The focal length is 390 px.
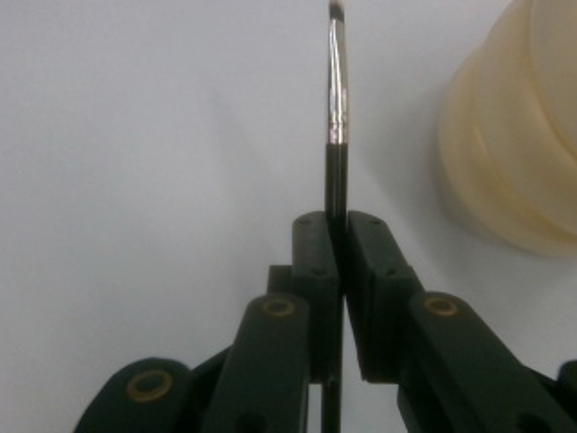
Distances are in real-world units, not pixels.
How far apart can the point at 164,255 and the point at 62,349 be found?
54mm

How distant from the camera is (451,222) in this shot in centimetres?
17.9

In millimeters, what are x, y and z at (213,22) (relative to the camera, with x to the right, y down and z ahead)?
(-37, -95, 193)

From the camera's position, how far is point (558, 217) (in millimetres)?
133

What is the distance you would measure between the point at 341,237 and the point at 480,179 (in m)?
0.089

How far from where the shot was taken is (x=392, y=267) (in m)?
0.076

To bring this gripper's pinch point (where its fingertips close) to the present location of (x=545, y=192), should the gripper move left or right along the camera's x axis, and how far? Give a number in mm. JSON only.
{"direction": "right", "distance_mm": 74}

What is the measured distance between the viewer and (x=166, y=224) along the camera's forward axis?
17.3 cm

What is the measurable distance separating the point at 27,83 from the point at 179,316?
12.8 centimetres

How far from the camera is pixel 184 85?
7.33 inches

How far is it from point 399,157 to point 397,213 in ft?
0.089

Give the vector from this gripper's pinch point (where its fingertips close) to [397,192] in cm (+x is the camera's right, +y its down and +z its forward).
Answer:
(3.9, -1.8, 6.9)

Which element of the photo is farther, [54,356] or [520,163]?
[54,356]

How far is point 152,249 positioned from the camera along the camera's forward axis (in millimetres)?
170

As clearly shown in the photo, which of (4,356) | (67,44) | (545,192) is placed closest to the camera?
(545,192)

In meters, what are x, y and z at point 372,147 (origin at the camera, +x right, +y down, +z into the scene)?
(0.040, -0.033, 0.185)

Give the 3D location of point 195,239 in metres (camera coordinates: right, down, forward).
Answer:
(-0.040, 0.010, 0.172)

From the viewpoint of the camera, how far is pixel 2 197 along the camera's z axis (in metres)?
0.171

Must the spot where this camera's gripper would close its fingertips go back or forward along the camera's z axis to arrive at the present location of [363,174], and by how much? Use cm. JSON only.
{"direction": "forward", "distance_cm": 7.0}

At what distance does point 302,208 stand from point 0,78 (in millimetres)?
151

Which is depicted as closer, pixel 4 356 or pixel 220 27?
pixel 4 356

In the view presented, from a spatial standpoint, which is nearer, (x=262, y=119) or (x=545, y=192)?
(x=545, y=192)

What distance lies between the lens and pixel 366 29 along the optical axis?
0.646 feet

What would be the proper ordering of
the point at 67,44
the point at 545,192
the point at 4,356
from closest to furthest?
the point at 545,192
the point at 4,356
the point at 67,44

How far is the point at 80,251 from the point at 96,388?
0.056m

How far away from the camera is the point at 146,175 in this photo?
0.581 feet

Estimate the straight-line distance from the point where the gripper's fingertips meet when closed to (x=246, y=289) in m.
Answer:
0.069
